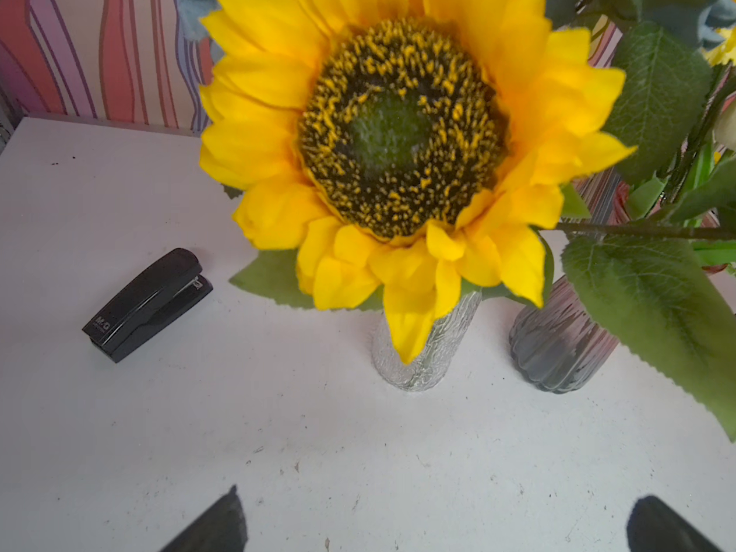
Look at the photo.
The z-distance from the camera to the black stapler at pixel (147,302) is 0.37 m.
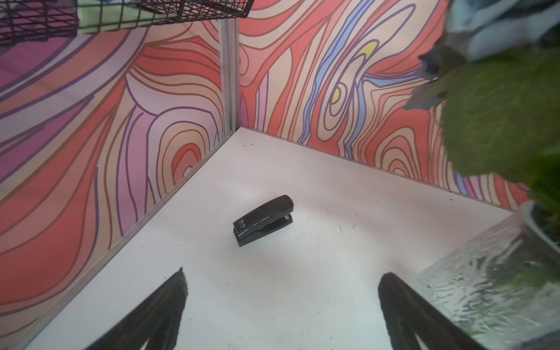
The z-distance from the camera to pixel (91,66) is 0.23 m.
